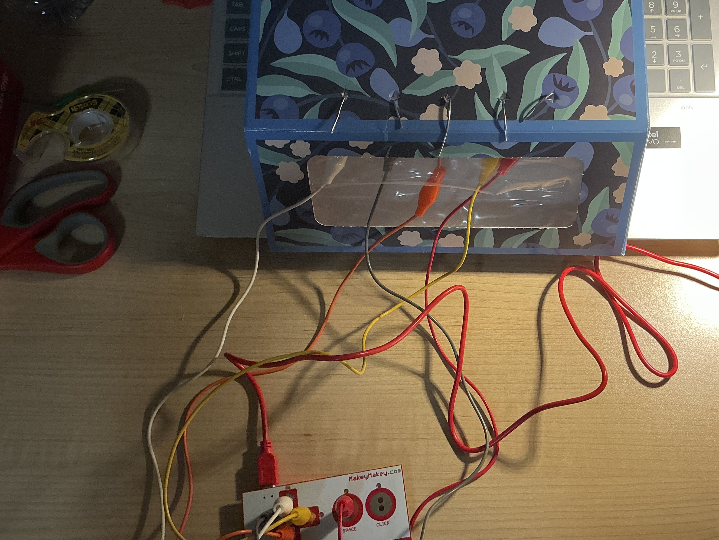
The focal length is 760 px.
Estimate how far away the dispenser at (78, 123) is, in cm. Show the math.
Edges: (21, 129), (129, 128)
Actual span ~ 7.7 cm
Apparent span = sqrt((129 - 21)**2 + (129 - 128)**2) = 108 px
Depth = focal length * actual span / apparent span = 760 * 7.7 / 108 = 54.2 cm
